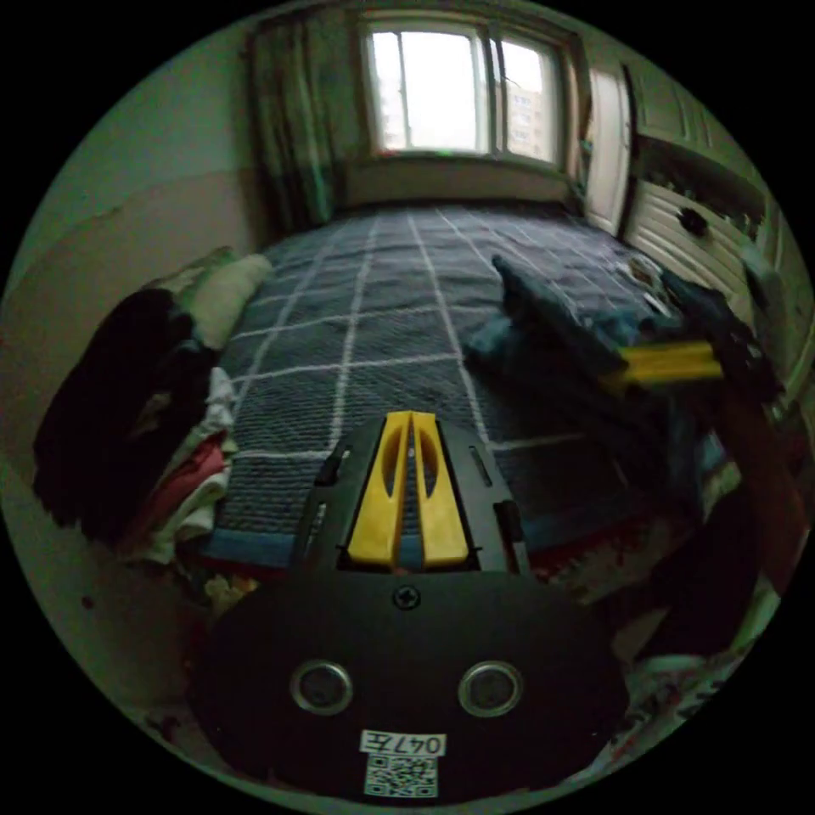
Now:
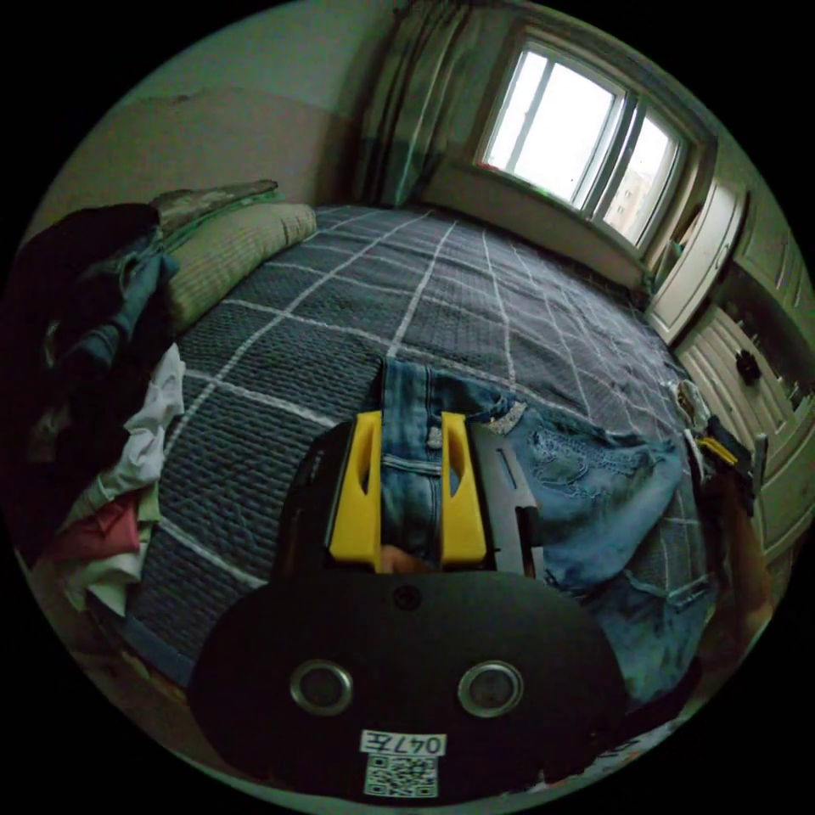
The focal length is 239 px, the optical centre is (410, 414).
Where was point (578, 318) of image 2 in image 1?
[509, 245]
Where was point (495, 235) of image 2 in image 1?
[419, 208]
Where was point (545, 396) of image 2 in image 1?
[474, 306]
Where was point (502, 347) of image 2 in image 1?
[432, 289]
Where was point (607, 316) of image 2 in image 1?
[542, 233]
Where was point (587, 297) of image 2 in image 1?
[519, 224]
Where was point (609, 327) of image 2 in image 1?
[544, 241]
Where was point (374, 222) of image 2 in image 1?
[313, 243]
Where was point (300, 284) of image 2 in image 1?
[277, 309]
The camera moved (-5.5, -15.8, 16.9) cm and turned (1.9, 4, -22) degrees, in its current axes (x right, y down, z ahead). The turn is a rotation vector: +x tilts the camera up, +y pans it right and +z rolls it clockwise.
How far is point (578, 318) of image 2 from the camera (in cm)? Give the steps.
Match in image 1: (509, 245)
Lens distortion: too large to triangulate
Depth by eye ≈ 88.6 cm
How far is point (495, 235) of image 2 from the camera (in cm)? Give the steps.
Match in image 1: (419, 208)
Lens distortion: too large to triangulate
Depth by eye ≈ 153.5 cm
